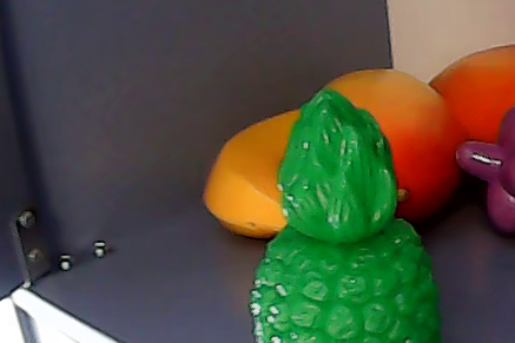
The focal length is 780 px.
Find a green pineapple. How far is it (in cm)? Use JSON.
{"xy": [344, 295], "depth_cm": 15.2}
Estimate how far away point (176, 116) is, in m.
0.341
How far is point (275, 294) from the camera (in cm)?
16.1
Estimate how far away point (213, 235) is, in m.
0.322
